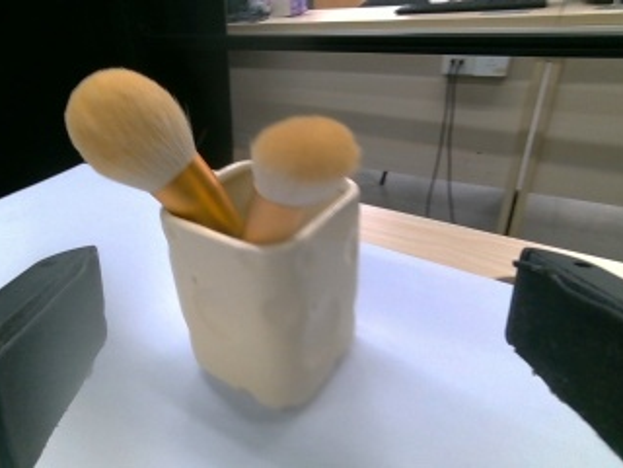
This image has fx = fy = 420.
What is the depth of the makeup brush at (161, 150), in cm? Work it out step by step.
Actual span ≈ 3.7 cm
Endpoints: (141, 187), (182, 114)
Span in the image = √((182 − 141)² + (187 − 114)²) = 84 px
Distance from the camera = focal length × actual span / span in the image = 420 × 3.7 / 84 = 18.5 cm
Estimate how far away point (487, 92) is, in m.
1.192
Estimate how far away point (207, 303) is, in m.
0.209
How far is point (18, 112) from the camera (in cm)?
93.3
